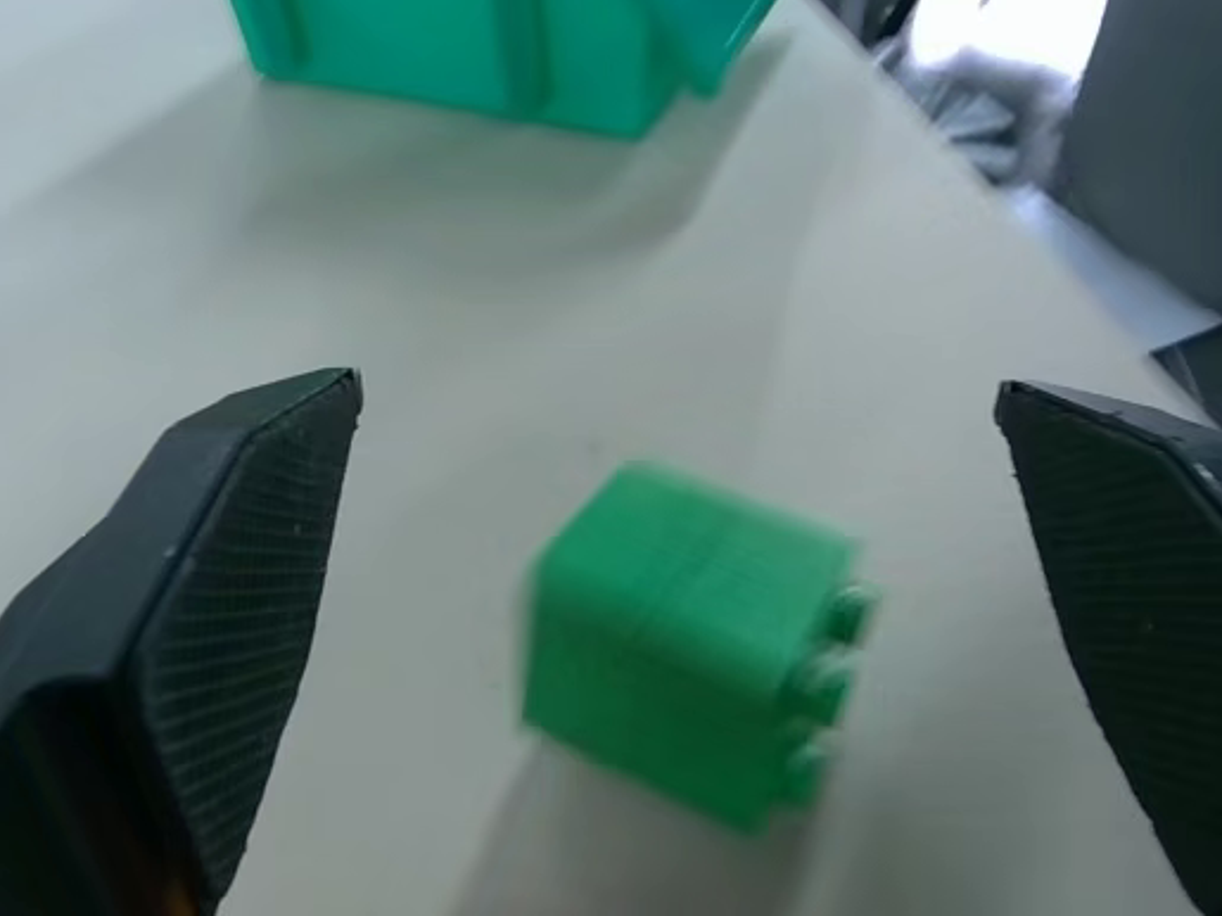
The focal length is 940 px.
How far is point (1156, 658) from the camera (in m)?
0.07
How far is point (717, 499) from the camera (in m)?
0.13
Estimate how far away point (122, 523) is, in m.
0.07
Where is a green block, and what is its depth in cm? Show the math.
Position in the image: (698, 613)
Edge pixels: (532, 582), (842, 701)
Span in the image = √((842 - 532)² + (701 - 582)²) = 332 px
Physical span ≈ 4.2 cm
Depth = focal length · physical span / span in the image = 940 · 4.2 / 332 = 11.9 cm
